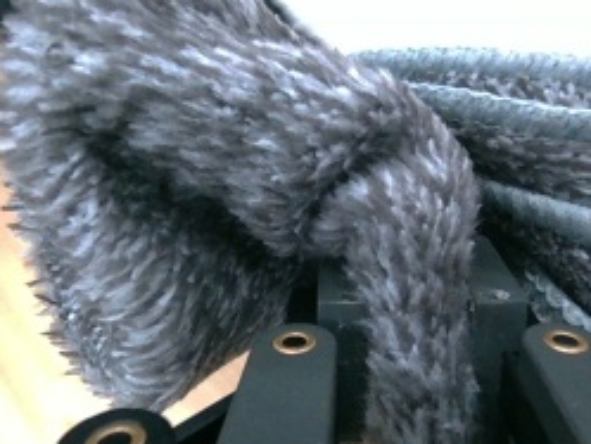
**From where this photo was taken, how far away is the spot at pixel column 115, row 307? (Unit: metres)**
0.098 metres.

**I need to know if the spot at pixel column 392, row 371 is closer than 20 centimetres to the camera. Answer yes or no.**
Yes.

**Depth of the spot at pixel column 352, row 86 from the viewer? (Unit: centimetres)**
7.7 centimetres.

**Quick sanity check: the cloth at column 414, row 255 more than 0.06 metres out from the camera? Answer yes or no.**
Yes.

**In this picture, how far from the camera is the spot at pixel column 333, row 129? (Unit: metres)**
0.077 metres.

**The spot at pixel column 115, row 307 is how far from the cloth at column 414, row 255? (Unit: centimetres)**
5.6 centimetres.

